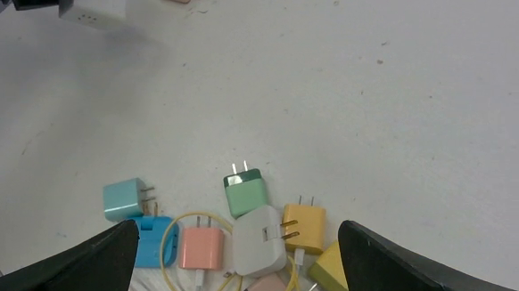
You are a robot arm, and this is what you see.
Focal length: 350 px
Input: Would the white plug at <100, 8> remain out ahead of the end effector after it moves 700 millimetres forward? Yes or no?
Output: No
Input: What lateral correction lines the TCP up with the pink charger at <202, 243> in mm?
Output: Left: 37 millimetres
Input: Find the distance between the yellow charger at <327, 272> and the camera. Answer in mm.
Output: 323 millimetres
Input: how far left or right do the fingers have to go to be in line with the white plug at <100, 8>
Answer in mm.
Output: Left: 157 millimetres
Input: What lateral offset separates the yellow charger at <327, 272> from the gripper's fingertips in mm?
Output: Right: 81 millimetres
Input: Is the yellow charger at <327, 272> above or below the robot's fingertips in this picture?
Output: Below
